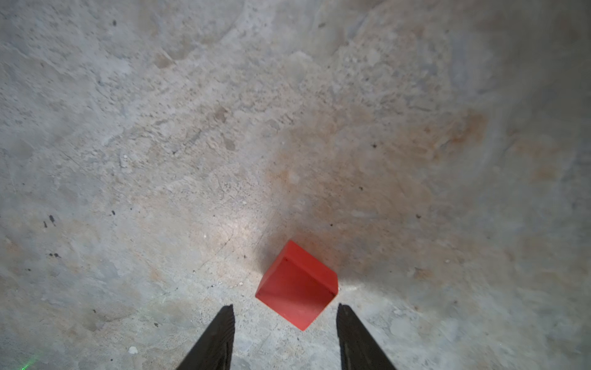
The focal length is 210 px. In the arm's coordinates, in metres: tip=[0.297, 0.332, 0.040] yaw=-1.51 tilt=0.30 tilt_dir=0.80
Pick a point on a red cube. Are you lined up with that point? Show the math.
Red cube: pixel (297, 285)
Spot straight below the gripper: (286, 305)
Gap right in the picture ≈ 0.005 m
Gap up in the picture ≈ 0.012 m
Picture right, in the arm's axes = (cos(yaw), sin(yaw)) = (cos(-1.51), sin(-1.51)) = (0.061, -0.998)
Picture up, in the arm's axes = (-sin(yaw), cos(yaw)) = (0.998, 0.061)
Move = gap right · picture right + gap up · picture up = 0.005 · (0.061, -0.998) + 0.012 · (0.998, 0.061) = (0.012, -0.004) m
New position = tip + move = (0.297, 0.332) + (0.012, -0.004) = (0.309, 0.328) m
Distance to move = √(0.012² + (-0.004)²) = 0.013 m
Lined up (within 0.02 m)? 0.013 < 0.02, so yes
